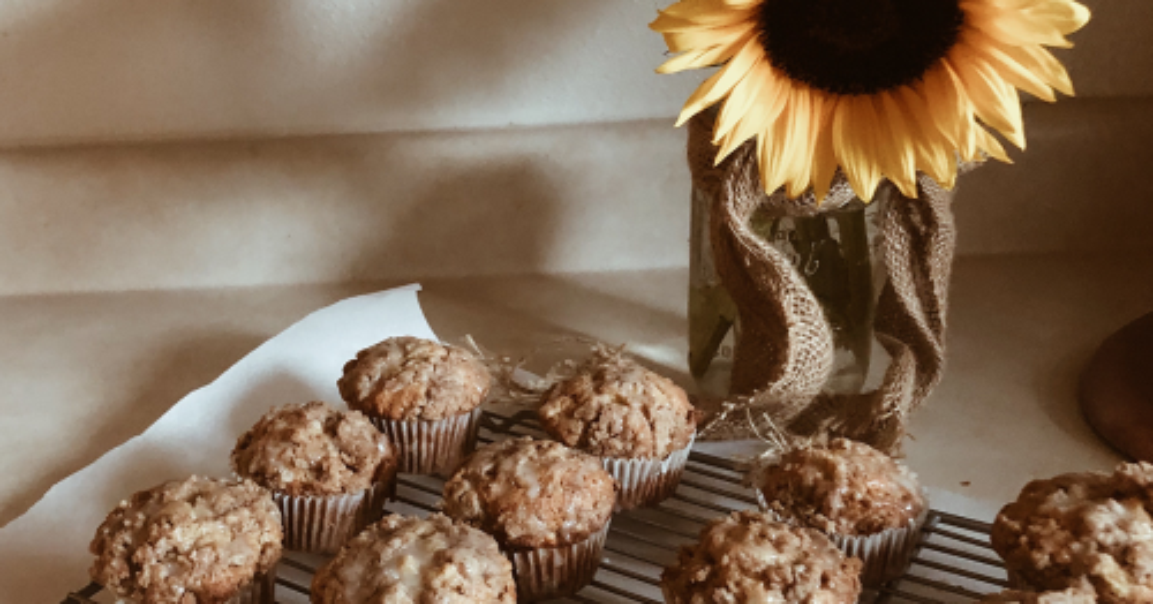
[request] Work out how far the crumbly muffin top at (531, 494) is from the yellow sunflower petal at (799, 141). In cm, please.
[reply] 17.9 cm
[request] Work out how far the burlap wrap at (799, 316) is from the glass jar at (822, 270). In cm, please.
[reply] 5.9 cm
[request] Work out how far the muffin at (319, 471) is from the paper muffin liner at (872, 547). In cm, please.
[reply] 23.1 cm
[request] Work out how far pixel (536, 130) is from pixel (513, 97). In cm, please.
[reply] 2.3 cm
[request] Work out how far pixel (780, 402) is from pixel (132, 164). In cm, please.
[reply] 38.0 cm
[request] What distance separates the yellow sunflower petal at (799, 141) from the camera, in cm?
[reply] 55.9 cm
